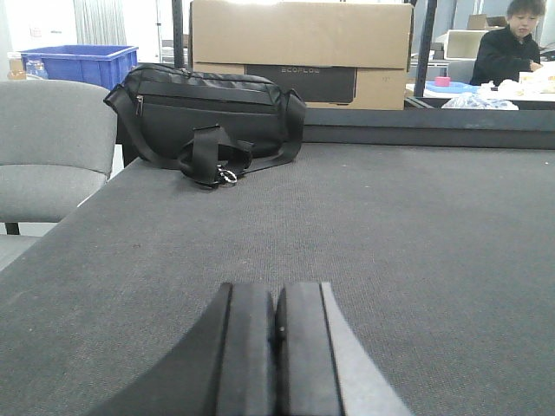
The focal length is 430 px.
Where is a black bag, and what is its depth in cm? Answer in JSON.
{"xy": [208, 113], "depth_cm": 76.0}
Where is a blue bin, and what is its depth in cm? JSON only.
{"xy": [80, 62], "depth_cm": 137.0}
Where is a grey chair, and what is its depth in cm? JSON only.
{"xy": [48, 147], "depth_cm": 114.8}
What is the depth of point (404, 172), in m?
0.737
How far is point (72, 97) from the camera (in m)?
1.130
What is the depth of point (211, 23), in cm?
87.2
